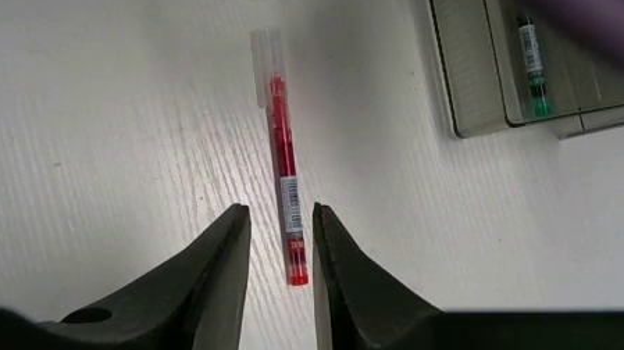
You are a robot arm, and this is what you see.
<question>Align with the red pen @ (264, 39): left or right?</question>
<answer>Left</answer>
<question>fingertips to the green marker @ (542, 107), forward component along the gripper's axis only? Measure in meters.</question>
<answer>~0.169 meters</answer>
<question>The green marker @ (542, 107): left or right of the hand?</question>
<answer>Right</answer>
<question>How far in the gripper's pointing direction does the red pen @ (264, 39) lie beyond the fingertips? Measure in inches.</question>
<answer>~6.5 inches</answer>
